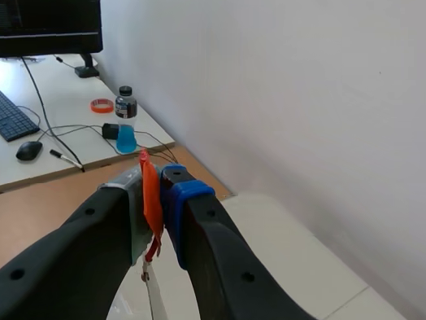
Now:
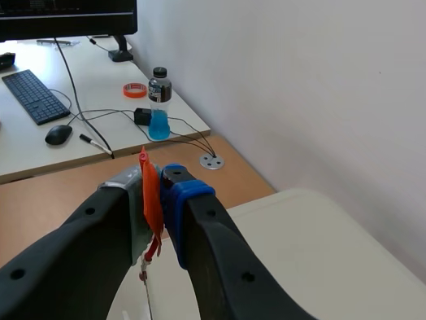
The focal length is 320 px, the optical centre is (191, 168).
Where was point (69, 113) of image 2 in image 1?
[38, 129]
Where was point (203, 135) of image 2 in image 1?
[168, 147]
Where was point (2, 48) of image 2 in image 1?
out of view
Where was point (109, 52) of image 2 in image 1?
[75, 69]
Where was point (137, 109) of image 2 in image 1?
[105, 124]
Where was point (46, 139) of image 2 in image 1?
[17, 155]
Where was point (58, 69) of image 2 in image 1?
[25, 86]
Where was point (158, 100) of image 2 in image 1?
[125, 116]
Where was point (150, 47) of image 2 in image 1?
[116, 64]
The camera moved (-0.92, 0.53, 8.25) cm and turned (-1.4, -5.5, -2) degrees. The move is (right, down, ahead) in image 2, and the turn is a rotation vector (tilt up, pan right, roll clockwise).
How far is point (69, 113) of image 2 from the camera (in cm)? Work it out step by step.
Match in image 1: (38, 129)
Lens distortion: small
Corrected for the turn = (38, 129) rotated by (1.4, 5.5, 2) degrees = (75, 118)
Disparity in x = 75 − 69 = 6 px, too small to triangulate
Depth by eye ≈ 106.5 cm
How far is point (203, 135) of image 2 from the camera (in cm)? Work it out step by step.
Match in image 1: (168, 147)
Lens distortion: small
Corrected for the turn = (168, 147) rotated by (1.4, 5.5, 2) degrees = (200, 139)
Disparity in y = 139 − 135 = 4 px, too small to triangulate
Depth by eye ≈ 106.4 cm
